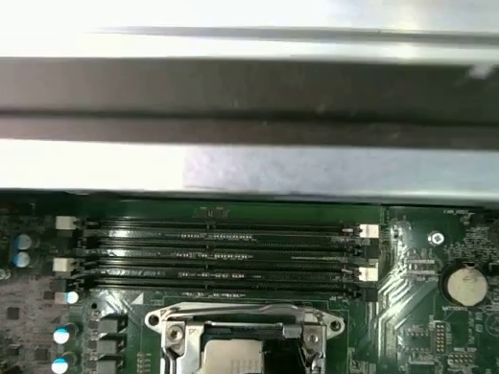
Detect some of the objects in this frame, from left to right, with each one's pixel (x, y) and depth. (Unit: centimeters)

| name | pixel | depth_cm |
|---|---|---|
| black RAM slot | [113, 222] | 19.8 |
| black RAM slot | [165, 253] | 19.8 |
| silver screw | [175, 333] | 19.2 |
| black RAM slot | [222, 274] | 19.7 |
| silver screw | [436, 238] | 19.8 |

